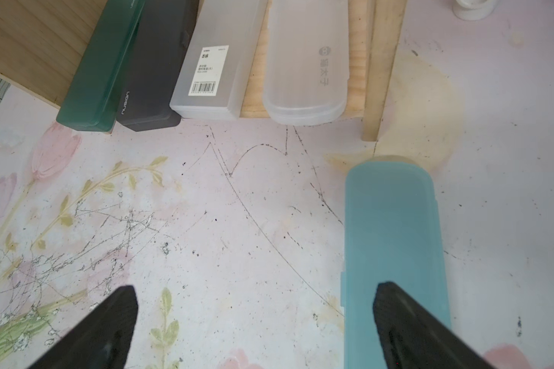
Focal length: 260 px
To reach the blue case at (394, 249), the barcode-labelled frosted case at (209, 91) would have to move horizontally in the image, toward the right.
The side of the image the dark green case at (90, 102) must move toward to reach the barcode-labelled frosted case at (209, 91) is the right.
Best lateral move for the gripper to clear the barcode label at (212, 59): right.
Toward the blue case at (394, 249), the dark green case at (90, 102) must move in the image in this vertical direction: down.
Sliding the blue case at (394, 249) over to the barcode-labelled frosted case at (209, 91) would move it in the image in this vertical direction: up.
